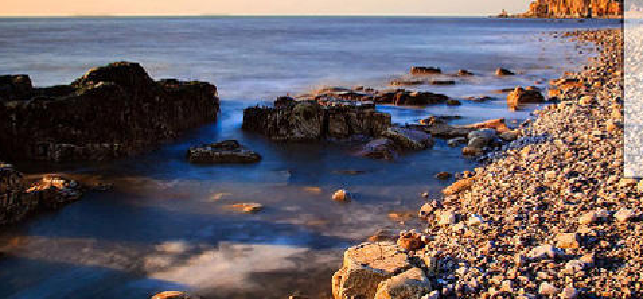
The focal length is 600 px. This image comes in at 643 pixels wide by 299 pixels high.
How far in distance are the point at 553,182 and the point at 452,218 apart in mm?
1485

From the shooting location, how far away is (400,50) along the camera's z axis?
1488 inches

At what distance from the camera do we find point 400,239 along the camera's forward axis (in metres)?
6.15

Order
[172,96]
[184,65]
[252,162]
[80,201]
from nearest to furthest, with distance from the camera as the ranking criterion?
[80,201]
[252,162]
[172,96]
[184,65]

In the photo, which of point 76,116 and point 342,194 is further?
point 76,116

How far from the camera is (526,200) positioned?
6644 millimetres

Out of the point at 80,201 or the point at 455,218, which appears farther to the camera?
the point at 80,201

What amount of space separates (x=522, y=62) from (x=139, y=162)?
22.7 m

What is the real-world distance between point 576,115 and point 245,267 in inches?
305

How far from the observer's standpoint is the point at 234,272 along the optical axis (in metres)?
5.69

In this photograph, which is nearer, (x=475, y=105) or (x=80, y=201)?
(x=80, y=201)

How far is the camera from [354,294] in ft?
15.8

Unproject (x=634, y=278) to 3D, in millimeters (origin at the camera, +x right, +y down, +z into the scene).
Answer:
(2340, 962, 4427)

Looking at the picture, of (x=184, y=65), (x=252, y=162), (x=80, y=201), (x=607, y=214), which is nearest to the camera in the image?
(x=607, y=214)

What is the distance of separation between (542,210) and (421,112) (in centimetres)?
842

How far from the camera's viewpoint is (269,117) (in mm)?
11726

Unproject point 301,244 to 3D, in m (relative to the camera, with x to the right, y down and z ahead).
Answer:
(-0.21, 1.02, 6.37)

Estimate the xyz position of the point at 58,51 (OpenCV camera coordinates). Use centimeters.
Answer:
(-1626, -602, 3705)

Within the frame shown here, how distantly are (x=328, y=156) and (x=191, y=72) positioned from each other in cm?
1584

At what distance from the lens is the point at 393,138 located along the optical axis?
10587 millimetres

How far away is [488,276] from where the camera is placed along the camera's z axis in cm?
477

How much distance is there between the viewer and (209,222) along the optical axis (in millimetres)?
7077

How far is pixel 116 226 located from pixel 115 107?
4178 millimetres
